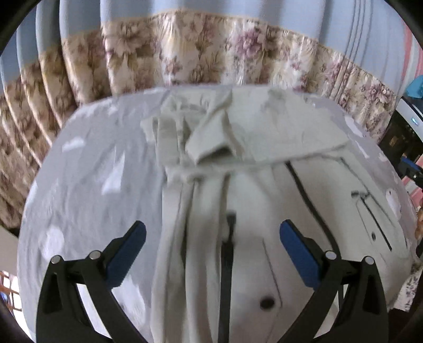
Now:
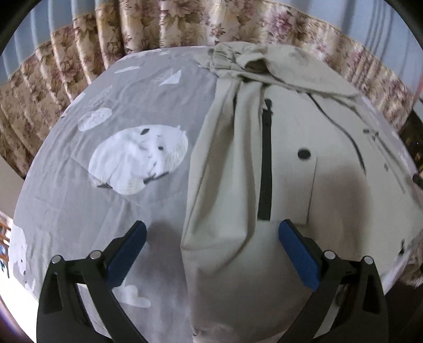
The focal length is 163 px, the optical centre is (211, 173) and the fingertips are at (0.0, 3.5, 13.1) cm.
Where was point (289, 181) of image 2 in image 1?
[247, 332]
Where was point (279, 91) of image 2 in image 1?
[247, 183]
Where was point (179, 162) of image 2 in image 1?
[142, 323]
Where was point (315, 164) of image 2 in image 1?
[279, 311]
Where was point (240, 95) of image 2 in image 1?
[192, 223]
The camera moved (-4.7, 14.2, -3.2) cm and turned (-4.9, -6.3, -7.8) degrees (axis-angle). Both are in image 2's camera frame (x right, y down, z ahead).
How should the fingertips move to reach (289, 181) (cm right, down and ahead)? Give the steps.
In image 1: (247, 332)
Lens distortion: too large to triangulate
Estimated depth: about 13.9 cm
Right of the camera: about 7.3 cm
Down from the camera: about 0.8 cm
Offset = (right, down, depth) - fingertips = (7.3, 0.8, 13.9) - (0.0, 3.5, 13.1) = (7.3, -2.7, 0.8) cm
Between the fingers? no
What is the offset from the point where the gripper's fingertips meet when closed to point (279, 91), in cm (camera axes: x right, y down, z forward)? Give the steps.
In image 1: (247, 183)
Lens distortion: too large to triangulate
Estimated depth: about 22.1 cm
Right of the camera: about 11.1 cm
Down from the camera: about -13.2 cm
Offset = (right, down, depth) - fingertips = (11.1, -13.2, 22.1) - (0.0, 3.5, 13.1) = (11.1, -16.7, 9.0) cm
Between the fingers? no
